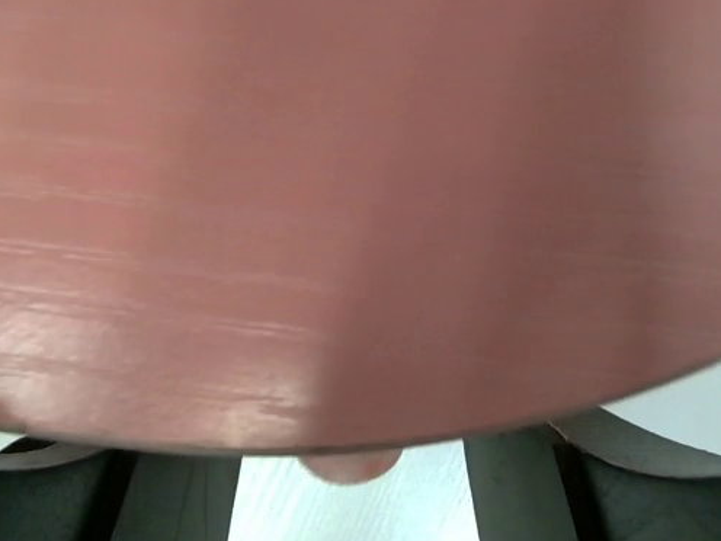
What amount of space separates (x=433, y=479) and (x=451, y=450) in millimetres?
13

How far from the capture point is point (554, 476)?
0.07 m

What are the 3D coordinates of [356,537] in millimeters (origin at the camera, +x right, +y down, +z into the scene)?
(-1, 106, 229)

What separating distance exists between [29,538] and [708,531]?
0.06m

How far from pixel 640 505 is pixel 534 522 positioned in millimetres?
36

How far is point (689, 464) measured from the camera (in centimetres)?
6.1

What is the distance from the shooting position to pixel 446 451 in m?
0.23

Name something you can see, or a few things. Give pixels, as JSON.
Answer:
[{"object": "shelf board", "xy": [368, 150]}]

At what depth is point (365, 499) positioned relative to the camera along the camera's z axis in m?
0.23

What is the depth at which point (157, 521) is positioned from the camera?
0.08 metres

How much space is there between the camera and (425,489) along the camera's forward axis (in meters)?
0.23

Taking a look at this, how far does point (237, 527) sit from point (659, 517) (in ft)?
0.70

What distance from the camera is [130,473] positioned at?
0.07 meters

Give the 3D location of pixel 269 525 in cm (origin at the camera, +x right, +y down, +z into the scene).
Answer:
(-3.6, 10.2, 23.1)

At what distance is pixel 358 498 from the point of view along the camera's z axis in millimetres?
230
